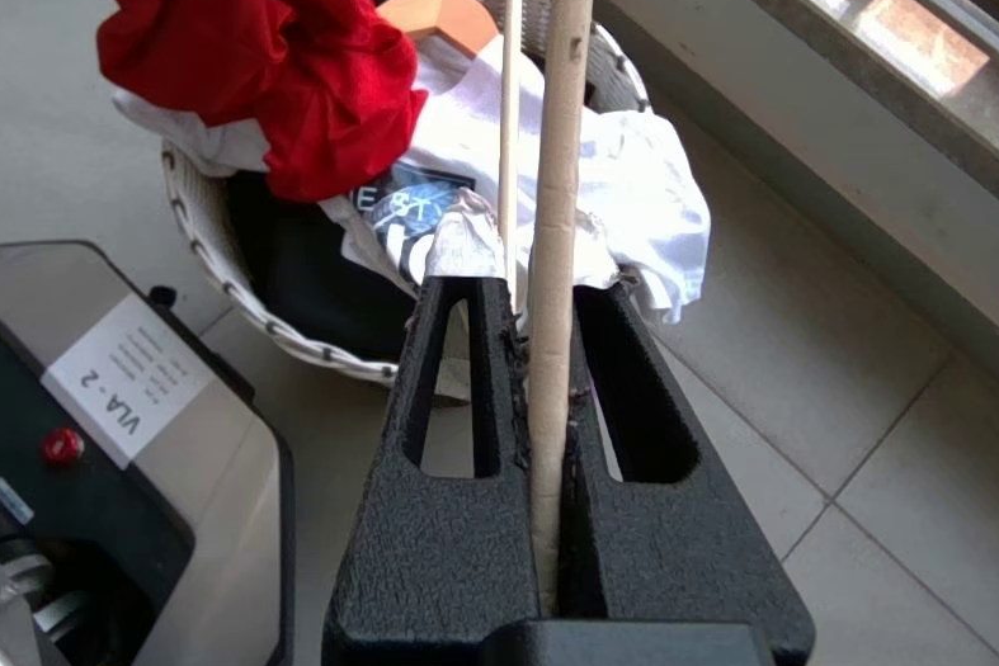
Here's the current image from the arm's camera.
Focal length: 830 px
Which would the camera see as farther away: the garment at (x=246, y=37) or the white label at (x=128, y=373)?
the white label
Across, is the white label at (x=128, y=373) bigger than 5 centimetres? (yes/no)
yes
